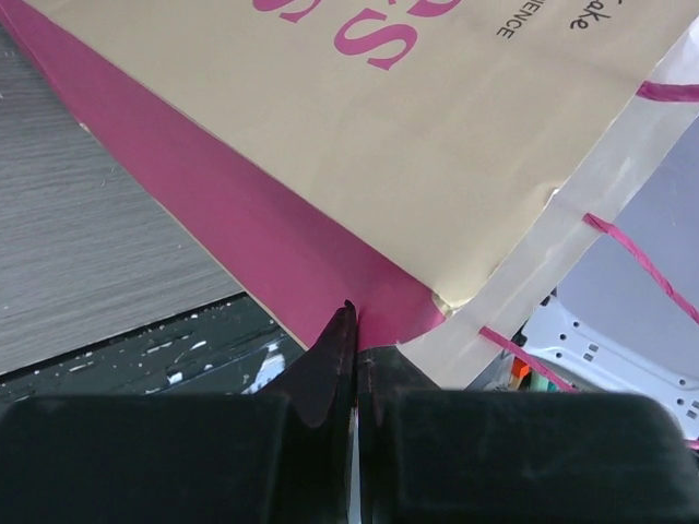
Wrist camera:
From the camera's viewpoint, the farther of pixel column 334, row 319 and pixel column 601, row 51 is pixel column 334, row 319.
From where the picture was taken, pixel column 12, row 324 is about 31.1cm away.
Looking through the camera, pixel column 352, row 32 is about 11.5cm away.
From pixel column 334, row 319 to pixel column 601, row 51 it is 8.9cm.
